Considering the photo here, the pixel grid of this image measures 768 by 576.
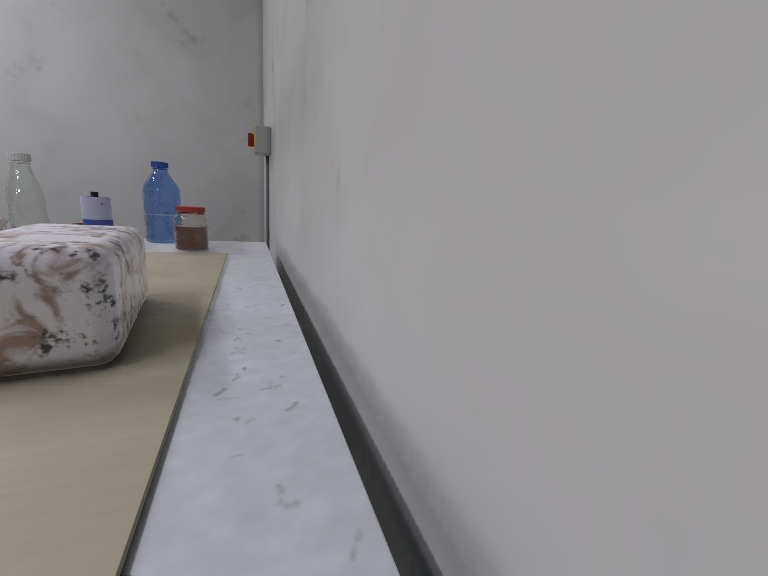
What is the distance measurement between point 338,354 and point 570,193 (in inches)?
14.10

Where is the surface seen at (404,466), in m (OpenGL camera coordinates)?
(0.015, -0.132, -0.252)

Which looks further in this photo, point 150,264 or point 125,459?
point 150,264

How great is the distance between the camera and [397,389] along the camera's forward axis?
26.1cm

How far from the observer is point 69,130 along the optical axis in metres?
1.86

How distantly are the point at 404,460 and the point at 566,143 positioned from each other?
8.93 inches

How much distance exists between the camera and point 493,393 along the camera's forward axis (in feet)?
0.52

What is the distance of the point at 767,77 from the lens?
7.3 cm

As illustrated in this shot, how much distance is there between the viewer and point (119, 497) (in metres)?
0.18

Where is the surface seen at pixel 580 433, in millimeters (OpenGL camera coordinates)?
(67, -50, -117)

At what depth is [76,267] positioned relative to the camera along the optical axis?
11.11 inches

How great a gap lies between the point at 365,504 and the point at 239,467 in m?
0.09

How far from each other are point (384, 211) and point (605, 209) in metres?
0.19

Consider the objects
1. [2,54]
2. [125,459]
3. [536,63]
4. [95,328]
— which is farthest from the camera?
[2,54]

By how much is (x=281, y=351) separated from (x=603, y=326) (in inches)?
13.41

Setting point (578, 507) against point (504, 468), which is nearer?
point (578, 507)

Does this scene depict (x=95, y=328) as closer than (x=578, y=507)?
No

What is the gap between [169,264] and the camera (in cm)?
77.1

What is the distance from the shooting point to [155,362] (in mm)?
331

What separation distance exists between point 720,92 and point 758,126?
0.041 ft

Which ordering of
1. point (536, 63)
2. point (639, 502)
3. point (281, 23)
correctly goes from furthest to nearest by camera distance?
1. point (281, 23)
2. point (536, 63)
3. point (639, 502)

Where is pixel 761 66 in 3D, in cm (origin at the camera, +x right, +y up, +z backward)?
(8.2, 4.8, -7.4)

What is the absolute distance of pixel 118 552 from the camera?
6.16 inches
